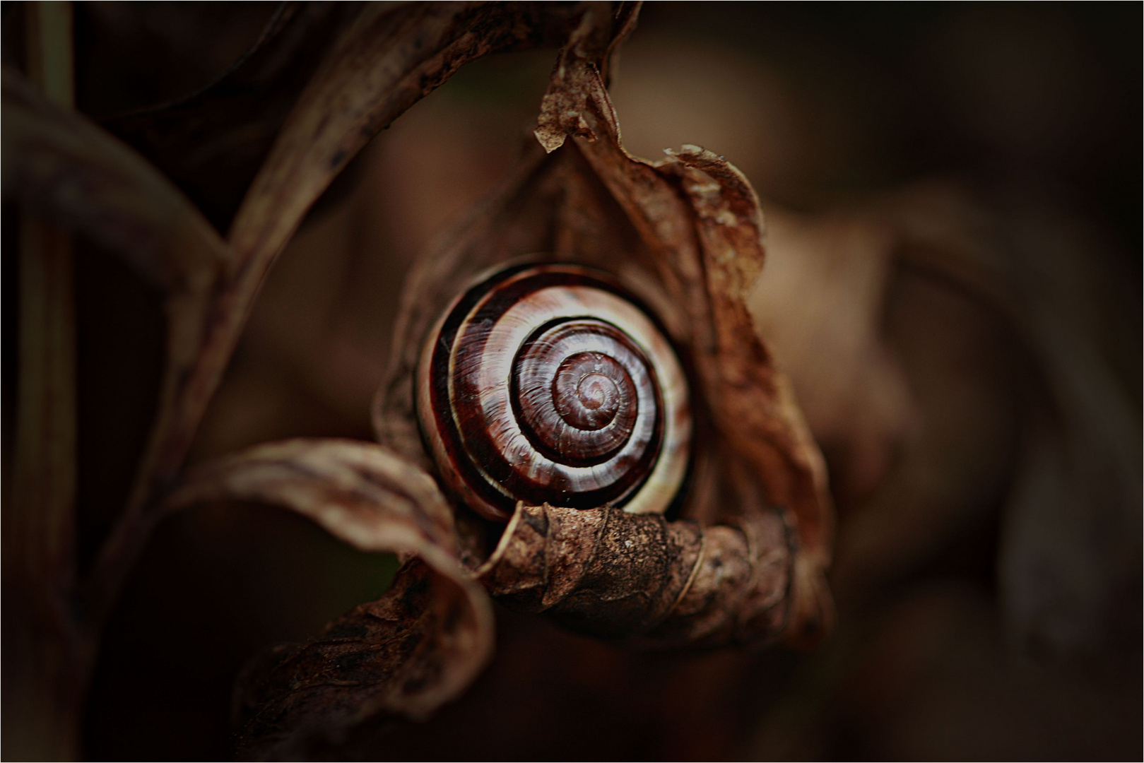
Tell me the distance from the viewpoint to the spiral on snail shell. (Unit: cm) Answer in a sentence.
The distance from the camera to the spiral on snail shell is 5.2 cm.
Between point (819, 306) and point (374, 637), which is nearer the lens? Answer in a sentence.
Looking at point (374, 637) and point (819, 306), what sits nearer the lens is point (374, 637).
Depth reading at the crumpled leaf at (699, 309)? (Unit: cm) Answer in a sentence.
The distance between the lens and the crumpled leaf at (699, 309) is 5.9 cm.
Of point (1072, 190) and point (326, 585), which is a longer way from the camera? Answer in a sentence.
Between point (1072, 190) and point (326, 585), the one lying at greater depth is point (1072, 190).
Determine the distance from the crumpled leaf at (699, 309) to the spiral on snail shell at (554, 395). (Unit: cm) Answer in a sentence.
Measured in 3D, the distance from the crumpled leaf at (699, 309) to the spiral on snail shell at (554, 395) is 1.5 cm.
